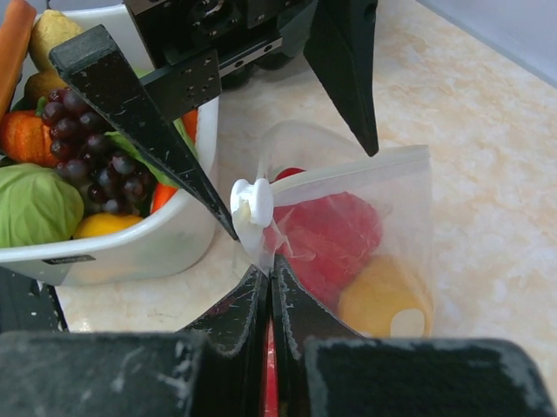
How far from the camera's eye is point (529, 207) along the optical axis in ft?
1.429

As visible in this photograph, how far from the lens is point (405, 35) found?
2.009ft

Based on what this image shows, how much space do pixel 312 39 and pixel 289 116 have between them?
0.335m

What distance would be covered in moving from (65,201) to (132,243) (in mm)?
104

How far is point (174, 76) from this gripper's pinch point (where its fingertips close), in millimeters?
102

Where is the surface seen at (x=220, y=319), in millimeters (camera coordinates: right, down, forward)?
(-13, 25, 85)

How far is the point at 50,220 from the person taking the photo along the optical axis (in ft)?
1.123

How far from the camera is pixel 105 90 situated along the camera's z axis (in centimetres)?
13.4

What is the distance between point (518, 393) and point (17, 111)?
470mm

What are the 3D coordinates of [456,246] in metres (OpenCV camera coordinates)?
(0.201, 0.043, 0.420)

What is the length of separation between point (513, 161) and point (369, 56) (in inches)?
14.93

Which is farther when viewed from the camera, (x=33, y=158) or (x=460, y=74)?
(x=460, y=74)

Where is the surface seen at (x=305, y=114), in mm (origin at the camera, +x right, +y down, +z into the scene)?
(39, -136, 544)

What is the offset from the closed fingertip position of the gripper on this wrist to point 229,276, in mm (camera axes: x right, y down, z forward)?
(-53, 56, 279)

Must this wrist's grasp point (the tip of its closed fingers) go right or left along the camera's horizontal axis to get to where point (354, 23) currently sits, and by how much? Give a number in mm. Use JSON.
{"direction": "right", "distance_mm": 38}

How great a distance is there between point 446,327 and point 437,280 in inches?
1.94

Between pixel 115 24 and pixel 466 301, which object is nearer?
pixel 466 301

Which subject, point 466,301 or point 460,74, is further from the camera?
point 460,74

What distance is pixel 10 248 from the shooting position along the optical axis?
12.19 inches

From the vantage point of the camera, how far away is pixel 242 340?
70mm

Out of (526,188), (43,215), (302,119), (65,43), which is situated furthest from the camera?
(302,119)

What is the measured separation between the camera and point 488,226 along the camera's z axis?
16.88 inches

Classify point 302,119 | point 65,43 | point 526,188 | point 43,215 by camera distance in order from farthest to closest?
point 302,119 → point 526,188 → point 43,215 → point 65,43

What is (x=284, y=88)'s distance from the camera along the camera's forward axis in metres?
0.576

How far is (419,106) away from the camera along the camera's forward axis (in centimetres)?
53.1

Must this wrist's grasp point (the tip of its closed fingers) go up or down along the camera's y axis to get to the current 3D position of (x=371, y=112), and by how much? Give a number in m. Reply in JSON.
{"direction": "up", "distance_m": 0.073}

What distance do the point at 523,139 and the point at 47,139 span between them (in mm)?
564
